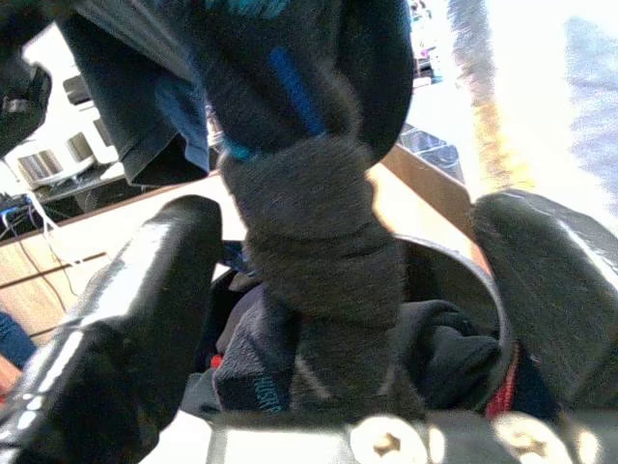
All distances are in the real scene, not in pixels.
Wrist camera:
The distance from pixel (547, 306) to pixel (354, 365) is 4.8 centimetres.
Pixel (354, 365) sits 10.1 centimetres from the camera.
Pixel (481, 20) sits 18.7 centimetres from the camera.
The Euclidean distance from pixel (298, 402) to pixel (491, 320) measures 21.7 centimetres.
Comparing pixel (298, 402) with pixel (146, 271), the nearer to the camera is pixel (146, 271).
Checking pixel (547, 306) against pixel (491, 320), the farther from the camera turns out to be pixel (491, 320).
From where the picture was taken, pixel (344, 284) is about 10.1 centimetres away.
